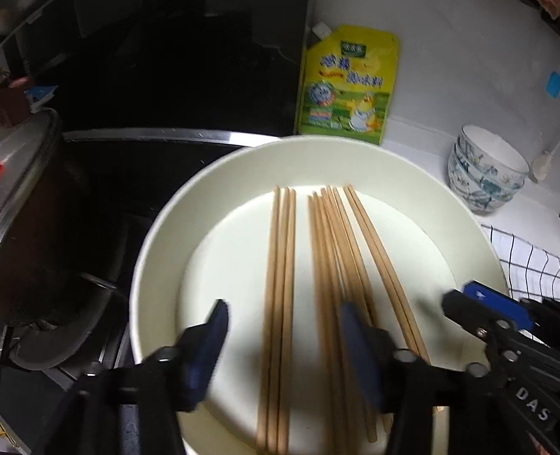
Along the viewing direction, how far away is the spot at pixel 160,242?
Somewhere near 16.9 cm.

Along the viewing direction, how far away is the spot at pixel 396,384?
Close to 6.3 cm.

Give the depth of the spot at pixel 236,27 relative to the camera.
It's about 21.7 cm away.

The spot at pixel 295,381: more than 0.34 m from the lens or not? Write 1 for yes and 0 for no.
0

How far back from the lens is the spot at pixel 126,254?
19.4 cm.

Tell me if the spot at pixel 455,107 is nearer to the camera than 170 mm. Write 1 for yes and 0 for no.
0

